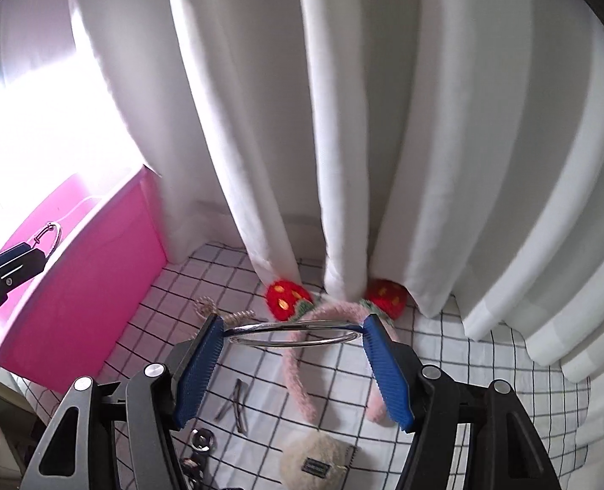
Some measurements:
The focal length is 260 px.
The actual distance between the point at <181, 141> and the point at <461, 373> is close to 51.0 centimetres.
The point at <103, 222> has a depth from the camera of 25.5 centimetres.
The point at <461, 373> appears at a camera distance of 27.8 centimetres.
Between the point at <181, 141> and the point at <242, 251>, the greater distance from the camera belongs to the point at <242, 251>.
The z-distance from the camera to the point at <371, 384> is 28.2 centimetres.
In camera coordinates, the point at <404, 291> has a depth of 34.5 centimetres.
